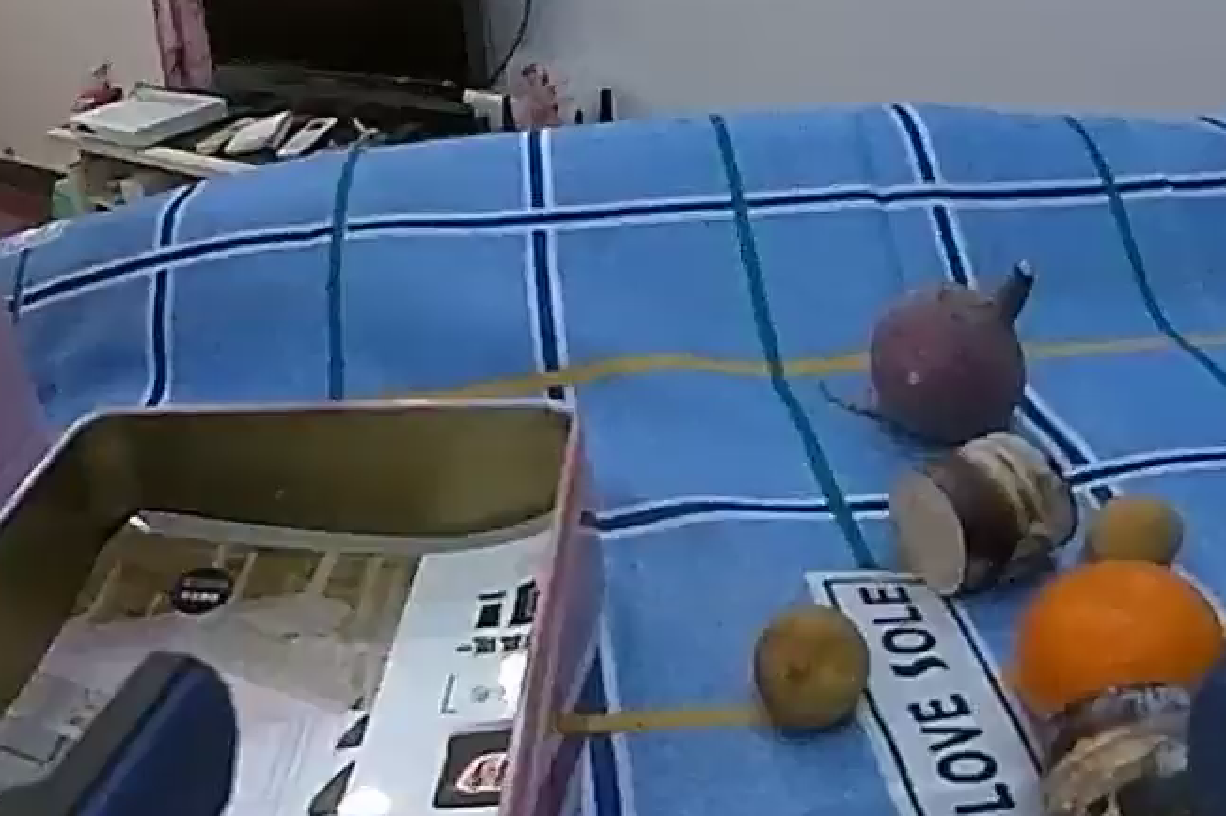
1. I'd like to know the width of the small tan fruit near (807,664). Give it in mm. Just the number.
25
